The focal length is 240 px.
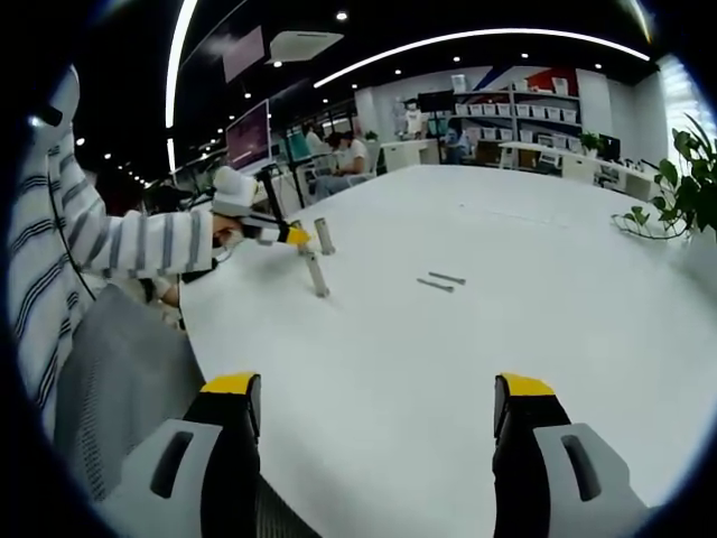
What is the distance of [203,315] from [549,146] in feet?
17.244

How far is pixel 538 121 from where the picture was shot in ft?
10.126

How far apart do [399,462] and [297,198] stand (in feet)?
7.406

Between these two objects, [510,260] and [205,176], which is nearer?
[510,260]

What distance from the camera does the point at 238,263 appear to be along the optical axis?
1.557 feet

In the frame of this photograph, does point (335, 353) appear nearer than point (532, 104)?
Yes

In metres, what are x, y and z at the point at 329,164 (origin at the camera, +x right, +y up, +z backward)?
(-0.496, 1.336, -2.681)

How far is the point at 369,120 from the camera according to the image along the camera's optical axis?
5059mm

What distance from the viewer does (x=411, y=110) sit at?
3.992 m

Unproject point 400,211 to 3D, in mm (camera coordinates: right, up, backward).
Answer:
(72, 147, -552)

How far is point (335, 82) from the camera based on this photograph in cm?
444.8

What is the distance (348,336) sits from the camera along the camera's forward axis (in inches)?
9.76

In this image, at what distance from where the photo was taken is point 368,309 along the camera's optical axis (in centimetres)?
27.9

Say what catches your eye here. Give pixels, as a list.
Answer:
- striped sleeve [102,248]

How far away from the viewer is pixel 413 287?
0.986 feet

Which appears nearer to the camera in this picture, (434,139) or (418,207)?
(418,207)

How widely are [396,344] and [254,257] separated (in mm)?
396

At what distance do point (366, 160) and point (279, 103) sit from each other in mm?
1095
